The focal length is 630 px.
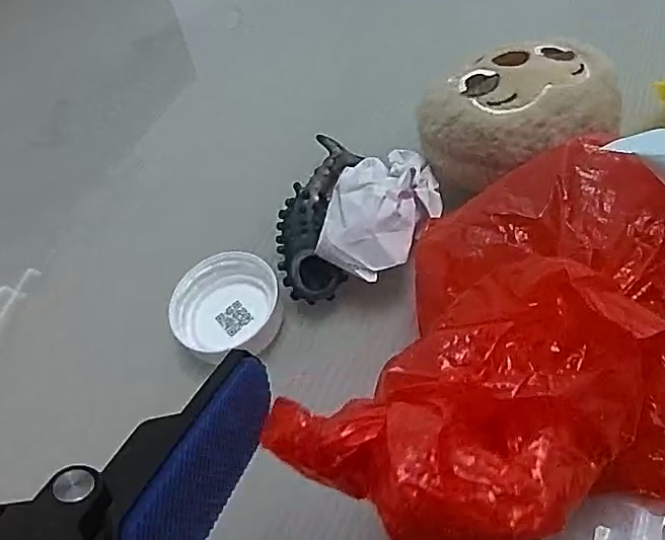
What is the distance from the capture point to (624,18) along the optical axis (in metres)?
0.275

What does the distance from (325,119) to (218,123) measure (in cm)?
5.6

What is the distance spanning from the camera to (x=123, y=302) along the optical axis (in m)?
0.237

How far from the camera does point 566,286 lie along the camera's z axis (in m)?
0.101

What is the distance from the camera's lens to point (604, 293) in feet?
0.334

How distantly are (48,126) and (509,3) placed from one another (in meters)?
0.277

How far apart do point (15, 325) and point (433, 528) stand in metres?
0.225

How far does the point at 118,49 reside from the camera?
37.7 centimetres

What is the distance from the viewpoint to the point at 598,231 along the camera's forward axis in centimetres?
13.3

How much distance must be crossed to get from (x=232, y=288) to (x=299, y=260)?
0.033 metres

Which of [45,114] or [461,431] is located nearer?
[461,431]

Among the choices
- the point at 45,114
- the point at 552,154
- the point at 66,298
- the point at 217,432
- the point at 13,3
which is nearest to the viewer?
the point at 217,432

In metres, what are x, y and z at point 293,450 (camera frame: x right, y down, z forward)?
(-0.007, 0.027, 0.093)

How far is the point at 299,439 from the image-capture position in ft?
0.304

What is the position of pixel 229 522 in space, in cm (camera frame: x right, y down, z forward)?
(-3.4, 7.4, 17.3)

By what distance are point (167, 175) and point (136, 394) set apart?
0.358 feet

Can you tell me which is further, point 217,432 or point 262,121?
point 262,121

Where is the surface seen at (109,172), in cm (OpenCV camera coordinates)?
(-11.2, -4.3, 29.2)

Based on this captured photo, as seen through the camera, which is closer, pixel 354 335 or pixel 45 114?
pixel 354 335

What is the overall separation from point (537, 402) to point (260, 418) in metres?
0.053

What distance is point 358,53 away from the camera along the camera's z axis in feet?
0.991

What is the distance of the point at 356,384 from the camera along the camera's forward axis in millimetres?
191

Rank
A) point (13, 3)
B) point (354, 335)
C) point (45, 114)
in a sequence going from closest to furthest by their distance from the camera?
1. point (354, 335)
2. point (45, 114)
3. point (13, 3)
